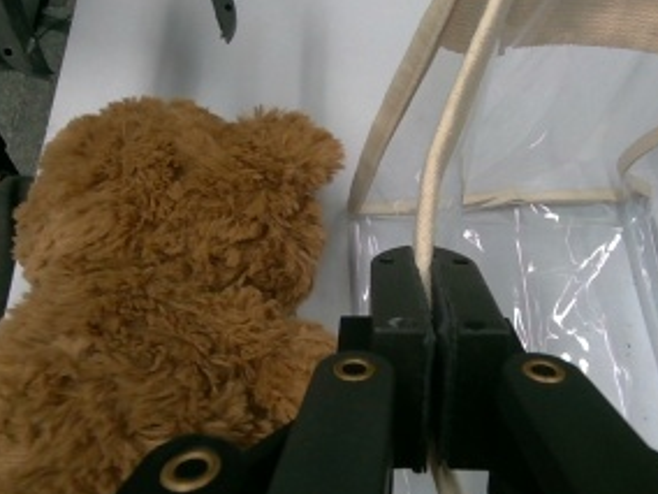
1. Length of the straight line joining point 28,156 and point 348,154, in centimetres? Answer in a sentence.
The distance of point 28,156 from point 348,154 is about 105.1 cm.
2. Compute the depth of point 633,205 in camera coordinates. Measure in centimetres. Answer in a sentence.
The z-distance from the camera to point 633,205 is 32.1 cm.
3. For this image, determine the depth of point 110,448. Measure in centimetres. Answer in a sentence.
The distance between the lens and point 110,448 is 15.6 cm.
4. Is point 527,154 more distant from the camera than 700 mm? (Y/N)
N
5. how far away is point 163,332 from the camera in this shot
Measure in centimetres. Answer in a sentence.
Along the camera's viewing axis, point 163,332 is 17.3 cm out.
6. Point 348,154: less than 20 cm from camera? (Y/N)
N
